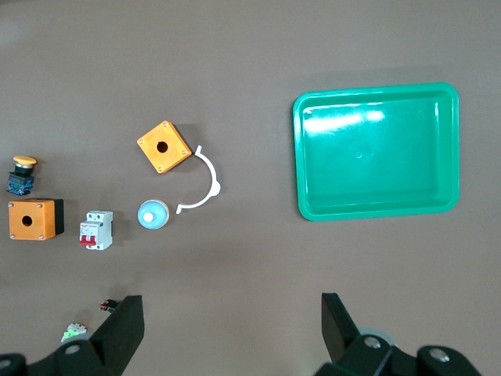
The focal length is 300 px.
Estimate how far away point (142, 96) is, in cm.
63.7
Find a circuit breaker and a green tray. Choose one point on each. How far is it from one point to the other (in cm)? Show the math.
Circuit breaker: pixel (96, 230), depth: about 60.2 cm
Green tray: pixel (376, 151), depth: about 64.1 cm
Offset across the image: about 59.6 cm
Depth offset = 64.1 - 60.2 = 3.9 cm
Total distance = sqrt(offset across the image^2 + depth offset^2) = sqrt(59.6^2 + 3.9^2) = 59.7 cm
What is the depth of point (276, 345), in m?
0.689
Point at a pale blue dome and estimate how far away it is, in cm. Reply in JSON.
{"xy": [151, 215], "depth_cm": 62.1}
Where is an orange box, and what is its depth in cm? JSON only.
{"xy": [32, 219], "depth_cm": 60.2}
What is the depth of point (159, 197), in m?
0.658
